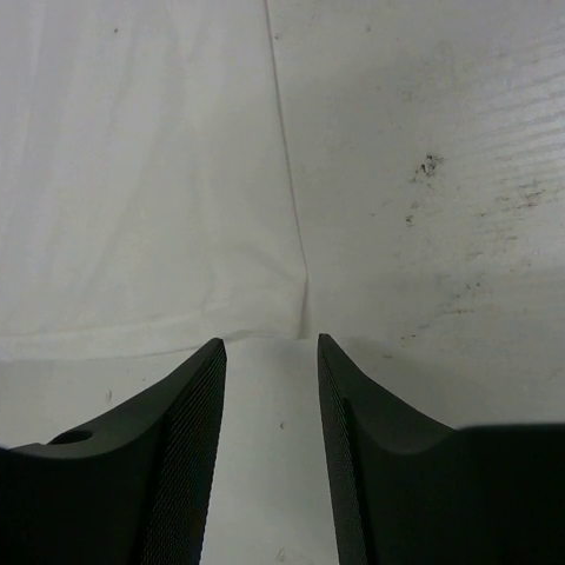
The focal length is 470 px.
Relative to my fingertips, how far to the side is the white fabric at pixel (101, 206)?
left by 0.088 m
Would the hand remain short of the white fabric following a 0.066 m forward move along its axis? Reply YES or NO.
YES
